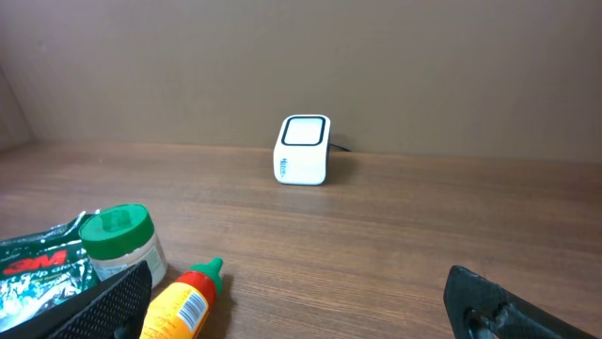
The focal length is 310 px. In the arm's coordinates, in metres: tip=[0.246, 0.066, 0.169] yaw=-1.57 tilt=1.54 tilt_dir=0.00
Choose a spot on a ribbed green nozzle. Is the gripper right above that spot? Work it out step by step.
Ribbed green nozzle: pixel (210, 268)
Where the gripper would land: below the image
Error right in the image ≈ -0.101 m
Error up in the image ≈ 0.166 m
Image right, in the arm's axes = (cos(yaw), sin(yaw)) = (cos(-1.57), sin(-1.57)) = (0.001, -1.000)
Image up, in the arm's axes = (-sin(yaw), cos(yaw)) = (1.000, 0.001)
Move = error right × image right + error up × image up = -0.101 × (0.001, -1.000) + 0.166 × (1.000, 0.001) = (0.166, 0.101) m
New position = tip + move = (0.246, 0.066) + (0.166, 0.101) = (0.412, 0.167) m
Length of the move = √(0.166² + 0.101²) = 0.194 m
Lined up (within 0.02 m)? 0.194 ≥ 0.02, so no
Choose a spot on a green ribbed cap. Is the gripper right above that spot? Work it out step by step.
Green ribbed cap: pixel (118, 230)
Where the gripper would land: below the image
Error right in the image ≈ -0.186 m
Error up in the image ≈ 0.171 m
Image right, in the arm's axes = (cos(yaw), sin(yaw)) = (cos(-1.57), sin(-1.57)) = (0.001, -1.000)
Image up, in the arm's axes = (-sin(yaw), cos(yaw)) = (1.000, 0.001)
Move = error right × image right + error up × image up = -0.186 × (0.001, -1.000) + 0.171 × (1.000, 0.001) = (0.171, 0.186) m
New position = tip + move = (0.246, 0.066) + (0.171, 0.186) = (0.417, 0.252) m
Length of the move = √(0.171² + 0.186²) = 0.253 m
Lined up (within 0.02 m)? 0.253 ≥ 0.02, so no
